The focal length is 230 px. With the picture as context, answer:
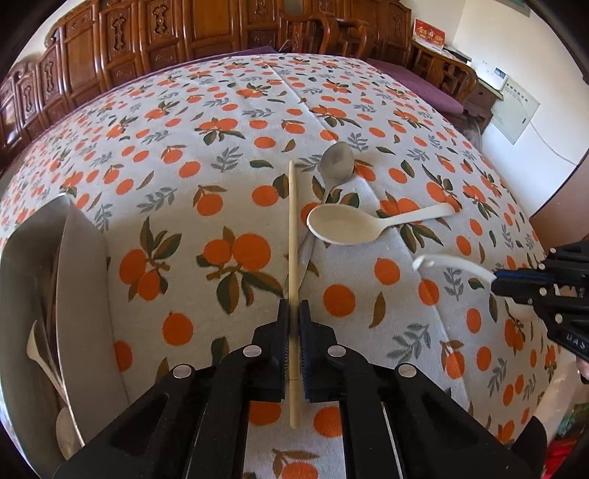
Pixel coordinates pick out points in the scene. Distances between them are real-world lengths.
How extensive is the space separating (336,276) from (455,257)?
4.25 inches

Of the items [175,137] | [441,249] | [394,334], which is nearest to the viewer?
[394,334]

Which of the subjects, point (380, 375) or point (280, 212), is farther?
point (280, 212)

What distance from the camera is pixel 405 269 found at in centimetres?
15.0

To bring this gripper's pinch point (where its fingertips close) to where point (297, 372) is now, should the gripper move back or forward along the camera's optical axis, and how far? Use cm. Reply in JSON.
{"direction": "back", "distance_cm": 1.8}

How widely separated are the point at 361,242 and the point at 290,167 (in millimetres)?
89

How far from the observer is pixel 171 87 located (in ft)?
0.921

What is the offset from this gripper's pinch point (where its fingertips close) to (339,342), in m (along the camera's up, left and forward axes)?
(-0.019, -0.027, -0.007)

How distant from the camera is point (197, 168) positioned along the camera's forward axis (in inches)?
7.04

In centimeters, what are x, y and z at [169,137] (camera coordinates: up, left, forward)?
(12.6, 13.9, 20.1)

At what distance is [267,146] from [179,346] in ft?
0.601

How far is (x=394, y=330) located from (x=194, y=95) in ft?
1.236

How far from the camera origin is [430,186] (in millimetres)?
198

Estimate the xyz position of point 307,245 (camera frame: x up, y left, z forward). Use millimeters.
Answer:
(3, -9, 151)

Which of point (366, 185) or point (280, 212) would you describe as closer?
point (280, 212)

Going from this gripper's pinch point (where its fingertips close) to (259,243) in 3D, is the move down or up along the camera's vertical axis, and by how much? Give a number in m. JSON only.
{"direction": "up", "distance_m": 0.040}

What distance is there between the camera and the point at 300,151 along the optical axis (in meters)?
0.199

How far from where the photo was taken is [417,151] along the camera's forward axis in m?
0.227

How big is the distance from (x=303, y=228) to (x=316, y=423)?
126mm

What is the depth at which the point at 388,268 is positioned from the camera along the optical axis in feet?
0.489

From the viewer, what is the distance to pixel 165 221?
151 mm

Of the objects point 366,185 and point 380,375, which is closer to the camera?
point 380,375

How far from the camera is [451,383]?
0.111 m

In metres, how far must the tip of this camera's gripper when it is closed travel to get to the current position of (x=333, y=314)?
0.024

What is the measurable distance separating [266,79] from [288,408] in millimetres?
418

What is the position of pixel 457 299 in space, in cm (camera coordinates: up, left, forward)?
(-3.8, -12.8, 14.2)

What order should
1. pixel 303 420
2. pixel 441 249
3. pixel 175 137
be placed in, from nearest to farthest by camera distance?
1. pixel 303 420
2. pixel 441 249
3. pixel 175 137
